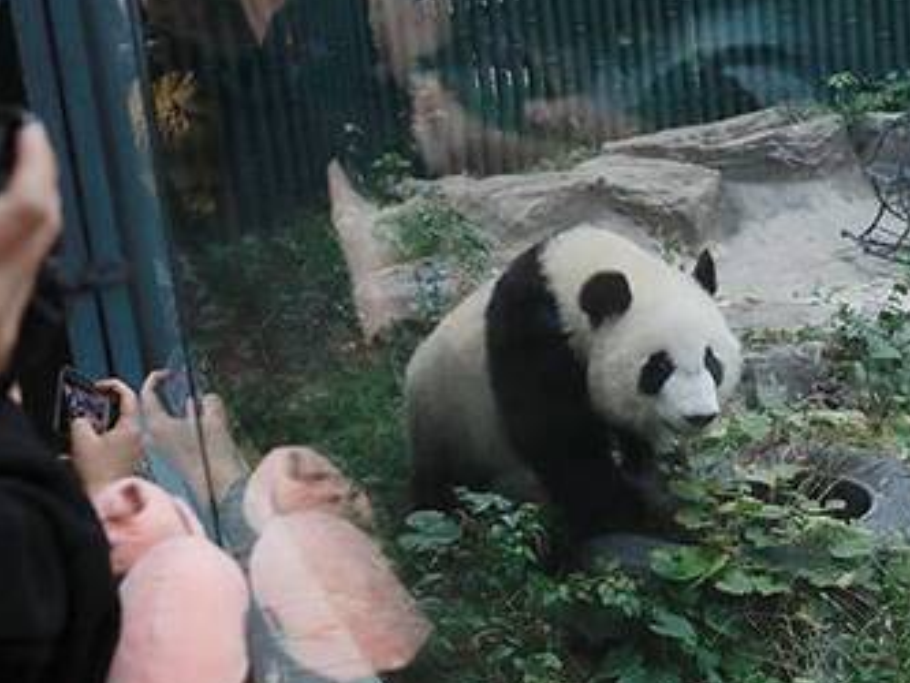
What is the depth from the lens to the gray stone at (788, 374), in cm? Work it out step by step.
Opposite edges: (743, 374), (824, 374)
Physical span parallel to the image plane ≈ 18.9 cm
Apparent span = 824 - 743 = 81 px
Focal length ≈ 1920 px
Depth = focal length * physical span / apparent span = 1920 * 18.9 / 81 = 448.0 cm
